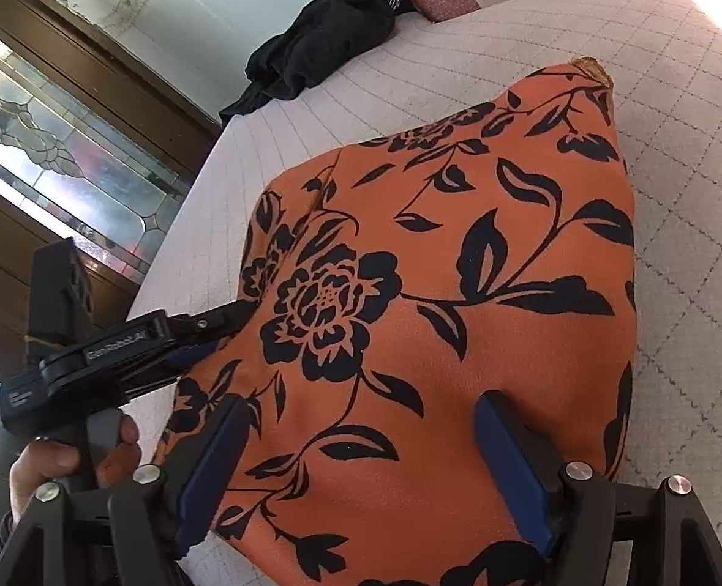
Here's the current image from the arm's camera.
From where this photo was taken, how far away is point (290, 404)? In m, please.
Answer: 0.155 m or so.
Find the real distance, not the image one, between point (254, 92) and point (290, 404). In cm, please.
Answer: Estimated: 73.2 cm.
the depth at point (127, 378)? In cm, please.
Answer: The camera is 19.2 cm from point (127, 378).
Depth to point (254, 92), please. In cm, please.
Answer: Close to 68.5 cm.
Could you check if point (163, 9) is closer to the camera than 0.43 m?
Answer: No
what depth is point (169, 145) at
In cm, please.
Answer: About 103.1 cm.
